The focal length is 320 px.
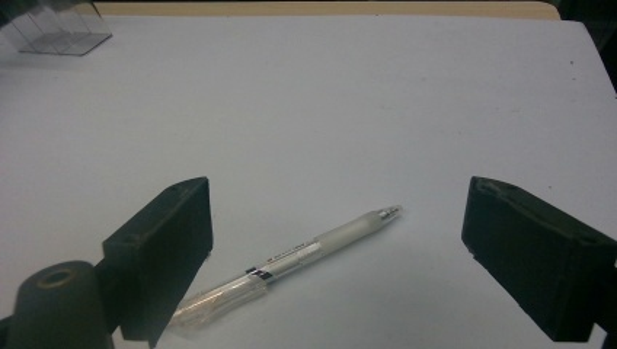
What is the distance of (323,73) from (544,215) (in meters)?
0.255

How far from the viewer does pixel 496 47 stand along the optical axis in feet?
0.948

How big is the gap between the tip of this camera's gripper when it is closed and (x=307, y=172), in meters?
0.110

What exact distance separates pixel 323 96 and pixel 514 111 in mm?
147

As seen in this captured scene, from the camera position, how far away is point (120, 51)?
400 millimetres

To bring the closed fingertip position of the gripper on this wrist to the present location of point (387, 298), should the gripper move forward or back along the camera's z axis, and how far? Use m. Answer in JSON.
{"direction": "forward", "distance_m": 0.047}

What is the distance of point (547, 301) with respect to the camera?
68 mm

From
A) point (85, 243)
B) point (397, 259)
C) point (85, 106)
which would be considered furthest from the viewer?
point (85, 106)

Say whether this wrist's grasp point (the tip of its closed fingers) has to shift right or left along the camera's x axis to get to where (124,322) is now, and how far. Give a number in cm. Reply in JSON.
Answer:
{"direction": "left", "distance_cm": 4.7}

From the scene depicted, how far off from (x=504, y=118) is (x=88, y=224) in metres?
0.306

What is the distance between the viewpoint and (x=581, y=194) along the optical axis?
0.182m

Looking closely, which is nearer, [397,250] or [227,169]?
[397,250]

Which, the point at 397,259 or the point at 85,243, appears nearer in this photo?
the point at 397,259

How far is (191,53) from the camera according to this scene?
14.46 inches

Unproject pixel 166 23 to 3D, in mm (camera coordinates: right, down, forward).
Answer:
(-197, -209, 437)

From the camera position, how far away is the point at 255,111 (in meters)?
0.277

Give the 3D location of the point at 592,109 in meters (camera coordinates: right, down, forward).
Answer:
(0.202, -0.046, 0.223)

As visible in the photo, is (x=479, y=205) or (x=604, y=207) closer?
(x=479, y=205)

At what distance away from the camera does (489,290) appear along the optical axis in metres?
0.155

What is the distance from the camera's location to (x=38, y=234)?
219 millimetres

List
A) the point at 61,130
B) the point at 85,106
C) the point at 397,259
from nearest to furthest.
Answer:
the point at 397,259
the point at 61,130
the point at 85,106

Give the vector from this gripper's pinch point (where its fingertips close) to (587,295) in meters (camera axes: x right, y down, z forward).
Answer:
(0.046, 0.018, -0.050)

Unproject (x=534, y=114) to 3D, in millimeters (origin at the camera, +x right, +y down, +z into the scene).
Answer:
(165, -43, 228)

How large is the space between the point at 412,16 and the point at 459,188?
24.0cm

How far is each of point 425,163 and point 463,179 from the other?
1.00 inches

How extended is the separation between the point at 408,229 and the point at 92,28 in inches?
19.65

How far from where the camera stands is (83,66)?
388mm
